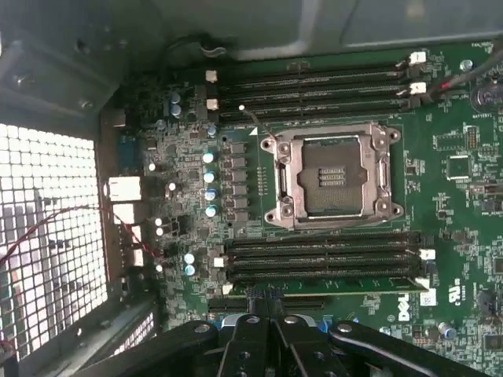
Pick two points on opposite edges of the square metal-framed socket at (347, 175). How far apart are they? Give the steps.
Real size ≈ 8.4 cm
Endpoints: (275, 180), (389, 173)
Size in the image = √((389 - 275)² + (180 - 173)²) = 114 px
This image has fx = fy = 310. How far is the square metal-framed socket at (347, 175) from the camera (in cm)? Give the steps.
Depth = focal length × real size / size in the image = 310 × 8.4 / 114 = 22.8 cm
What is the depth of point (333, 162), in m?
0.23
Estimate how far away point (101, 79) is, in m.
0.18
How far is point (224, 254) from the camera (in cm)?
23.4
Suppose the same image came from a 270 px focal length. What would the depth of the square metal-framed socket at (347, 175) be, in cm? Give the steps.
Depth = focal length × real size / size in the image = 270 × 8.4 / 114 = 19.9 cm
